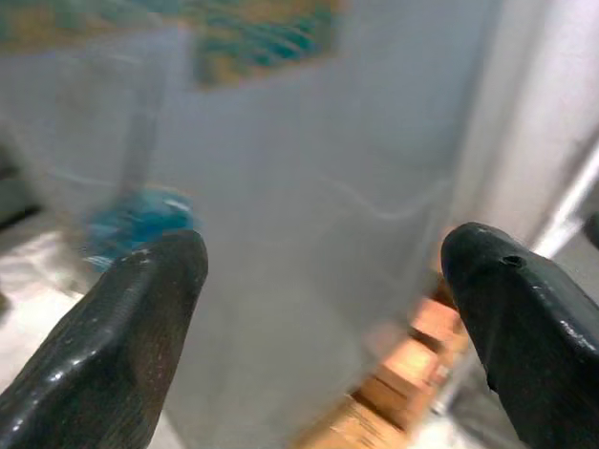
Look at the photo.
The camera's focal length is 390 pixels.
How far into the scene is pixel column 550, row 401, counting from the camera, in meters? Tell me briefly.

Depth: 0.064 m.

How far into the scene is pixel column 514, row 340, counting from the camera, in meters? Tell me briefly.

Depth: 0.072 m.

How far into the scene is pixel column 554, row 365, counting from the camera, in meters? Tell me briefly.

Depth: 0.062 m.

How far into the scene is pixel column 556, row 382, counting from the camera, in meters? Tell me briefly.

Depth: 0.062 m.

